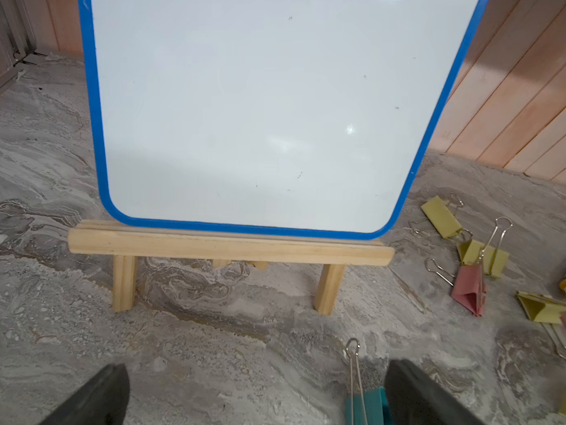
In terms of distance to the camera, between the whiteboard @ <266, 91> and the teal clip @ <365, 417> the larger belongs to the teal clip.
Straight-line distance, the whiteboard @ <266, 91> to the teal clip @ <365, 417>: 8 inches.
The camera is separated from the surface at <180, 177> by 6 inches.
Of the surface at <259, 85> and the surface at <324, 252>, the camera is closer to the surface at <259, 85>.
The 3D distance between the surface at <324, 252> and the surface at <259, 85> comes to 4 inches.
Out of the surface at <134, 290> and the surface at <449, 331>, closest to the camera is the surface at <134, 290>.
